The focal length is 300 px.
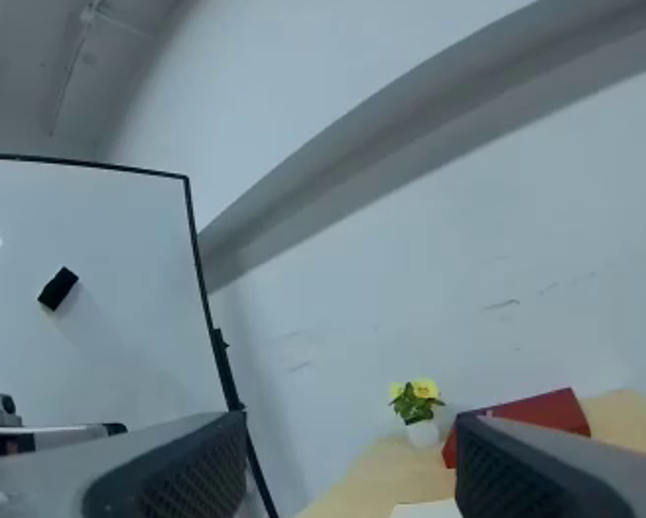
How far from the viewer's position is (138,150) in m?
1.547

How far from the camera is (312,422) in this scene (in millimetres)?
864

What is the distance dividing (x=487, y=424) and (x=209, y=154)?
110.7cm

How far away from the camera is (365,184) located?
2.523ft

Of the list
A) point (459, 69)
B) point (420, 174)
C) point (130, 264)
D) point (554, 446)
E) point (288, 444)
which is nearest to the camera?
point (554, 446)

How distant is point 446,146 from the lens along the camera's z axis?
25.16 inches

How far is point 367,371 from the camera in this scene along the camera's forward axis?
0.751 m

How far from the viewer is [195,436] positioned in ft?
0.230

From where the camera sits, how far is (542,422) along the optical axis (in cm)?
37.8

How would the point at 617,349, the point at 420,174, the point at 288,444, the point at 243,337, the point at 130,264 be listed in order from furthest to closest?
1. the point at 243,337
2. the point at 288,444
3. the point at 130,264
4. the point at 420,174
5. the point at 617,349

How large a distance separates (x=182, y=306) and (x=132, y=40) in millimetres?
2000

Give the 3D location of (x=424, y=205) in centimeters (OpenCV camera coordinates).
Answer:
(23.6, -12.6, 67.0)

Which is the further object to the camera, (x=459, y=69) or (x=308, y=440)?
(x=308, y=440)

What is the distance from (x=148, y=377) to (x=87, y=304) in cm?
25.3

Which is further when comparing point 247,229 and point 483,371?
point 247,229

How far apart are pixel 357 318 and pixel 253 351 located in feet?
1.533

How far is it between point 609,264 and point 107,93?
9.910 feet

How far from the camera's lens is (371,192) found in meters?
0.759

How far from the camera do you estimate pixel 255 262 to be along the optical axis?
1.036m

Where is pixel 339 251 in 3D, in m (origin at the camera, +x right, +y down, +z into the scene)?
(0.045, -0.022, 0.815)

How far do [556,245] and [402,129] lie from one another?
0.447 metres

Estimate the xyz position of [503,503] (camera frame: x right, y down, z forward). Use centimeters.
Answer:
(4.5, 6.2, 5.5)

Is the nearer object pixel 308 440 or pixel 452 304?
pixel 452 304
